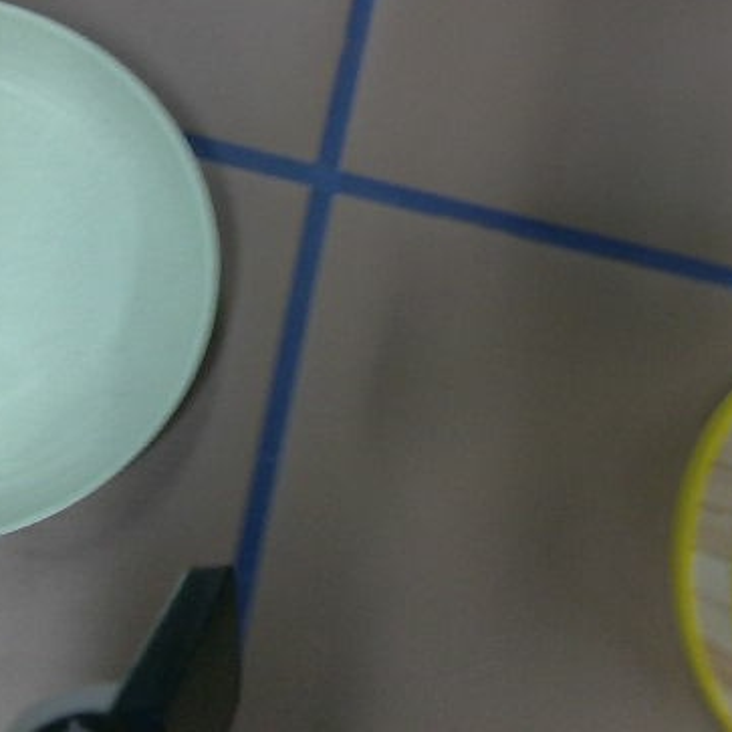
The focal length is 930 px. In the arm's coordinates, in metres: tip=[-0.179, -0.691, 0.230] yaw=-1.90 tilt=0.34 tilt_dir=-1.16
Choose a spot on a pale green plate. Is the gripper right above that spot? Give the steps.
Pale green plate: pixel (5, 232)
Where the gripper would land: (331, 461)
Offset right in the image ≈ -0.126 m
Offset up in the image ≈ 0.091 m
Image right, in the arm's axes = (cos(yaw), sin(yaw)) = (cos(-1.90), sin(-1.90)) = (-0.323, -0.946)
Image up, in the arm's axes = (-sin(yaw), cos(yaw)) = (0.946, -0.323)
Move = offset right * image right + offset up * image up = -0.126 * (-0.323, -0.946) + 0.091 * (0.946, -0.323) = (0.127, 0.090) m
Goal = tip + move = (-0.179, -0.691) + (0.127, 0.090) = (-0.052, -0.601) m
Distance to move = sqrt(0.127^2 + 0.090^2) = 0.156 m
Lined up (within 0.02 m)? 0.156 >= 0.02, so no
